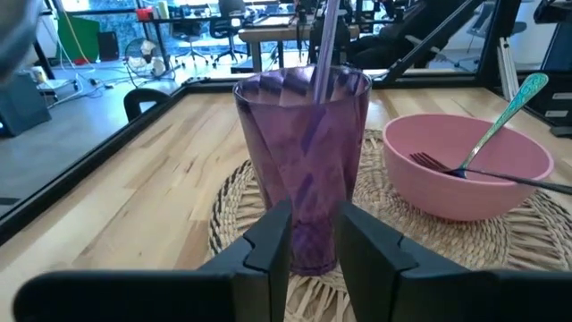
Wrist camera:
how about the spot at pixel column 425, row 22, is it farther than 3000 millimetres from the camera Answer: No
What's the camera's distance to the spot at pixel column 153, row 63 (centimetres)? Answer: 437.5 centimetres
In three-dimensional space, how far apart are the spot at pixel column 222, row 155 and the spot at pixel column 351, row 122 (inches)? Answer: 12.7 inches
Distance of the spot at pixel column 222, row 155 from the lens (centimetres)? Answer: 46.6 centimetres
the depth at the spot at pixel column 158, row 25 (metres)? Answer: 4.304 metres
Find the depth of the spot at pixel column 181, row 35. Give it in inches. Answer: 172.9 inches
